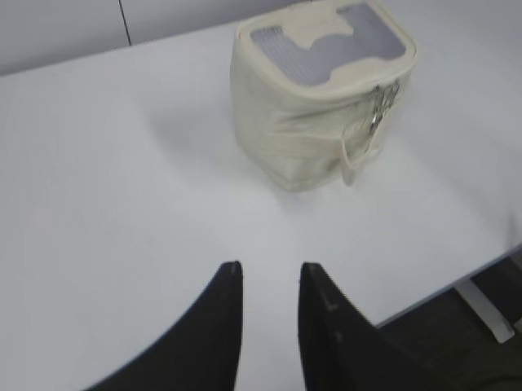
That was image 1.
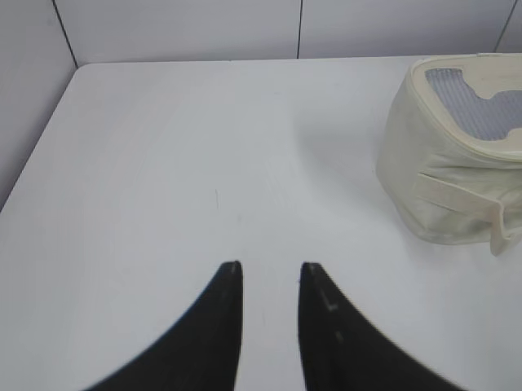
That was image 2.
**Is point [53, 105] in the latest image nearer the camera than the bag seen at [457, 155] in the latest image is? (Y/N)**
N

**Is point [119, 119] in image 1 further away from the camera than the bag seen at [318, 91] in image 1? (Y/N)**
Y

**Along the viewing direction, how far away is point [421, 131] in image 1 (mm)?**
551 mm

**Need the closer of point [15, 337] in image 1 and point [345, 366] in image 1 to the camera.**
point [345, 366] in image 1

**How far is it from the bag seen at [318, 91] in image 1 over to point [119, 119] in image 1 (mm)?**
310 mm

